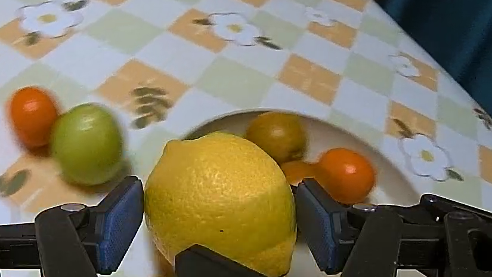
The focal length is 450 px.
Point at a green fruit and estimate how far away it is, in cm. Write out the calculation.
Pixel: (84, 140)
Opposite edges: (69, 110), (106, 181)
Size in the image = √((106 − 69)² + (181 − 110)²) = 80 px
Actual size ≈ 4.5 cm
Distance from the camera = focal length × actual size / size in the image = 450 × 4.5 / 80 = 25.3 cm
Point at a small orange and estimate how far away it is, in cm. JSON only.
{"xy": [31, 107], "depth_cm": 25.5}
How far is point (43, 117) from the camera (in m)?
0.256
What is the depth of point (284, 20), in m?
0.477
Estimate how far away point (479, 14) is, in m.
0.557
